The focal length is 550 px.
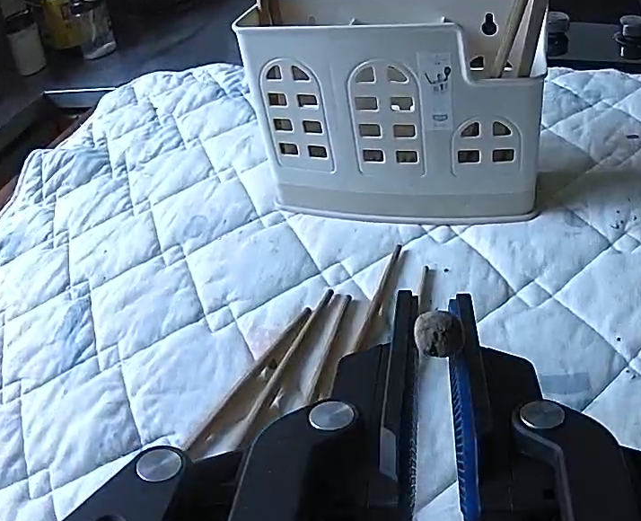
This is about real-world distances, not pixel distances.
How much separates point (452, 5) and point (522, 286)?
186 mm

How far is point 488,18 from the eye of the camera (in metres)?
0.32

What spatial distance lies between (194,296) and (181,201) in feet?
0.37

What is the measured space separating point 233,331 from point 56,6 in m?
0.79

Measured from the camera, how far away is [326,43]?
0.996 ft

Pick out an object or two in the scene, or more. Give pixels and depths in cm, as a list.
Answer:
- white utensil holder (392,118): 32.7 cm

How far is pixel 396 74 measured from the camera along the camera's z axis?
0.30m

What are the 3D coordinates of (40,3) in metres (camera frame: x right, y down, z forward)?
(-0.523, -0.423, 0.822)

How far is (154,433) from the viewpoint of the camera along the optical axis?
0.29 meters

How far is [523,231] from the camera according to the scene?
1.144 feet

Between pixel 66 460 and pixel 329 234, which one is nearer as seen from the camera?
pixel 66 460

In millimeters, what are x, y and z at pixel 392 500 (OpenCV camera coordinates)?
(8, 33, 70)

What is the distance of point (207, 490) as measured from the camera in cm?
7.6

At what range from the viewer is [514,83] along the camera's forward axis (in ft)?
0.96

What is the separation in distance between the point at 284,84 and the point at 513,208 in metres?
0.17

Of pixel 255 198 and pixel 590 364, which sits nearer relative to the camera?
pixel 590 364

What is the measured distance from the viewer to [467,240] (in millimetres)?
355
